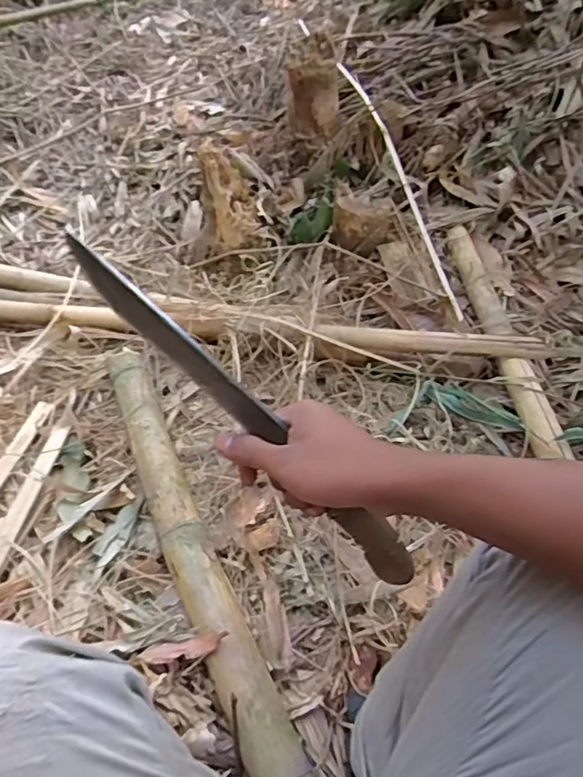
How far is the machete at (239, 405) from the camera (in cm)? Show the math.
Endpoints: (66, 230), (412, 578)
True span ≈ 35.8 cm
Apparent span = sqrt((412 - 66)^2 + (578 - 230)^2) = 491 px
Focal length ≈ 540 px
Distance = focal length * true span / apparent span = 540 * 35.8 / 491 = 39.4 cm
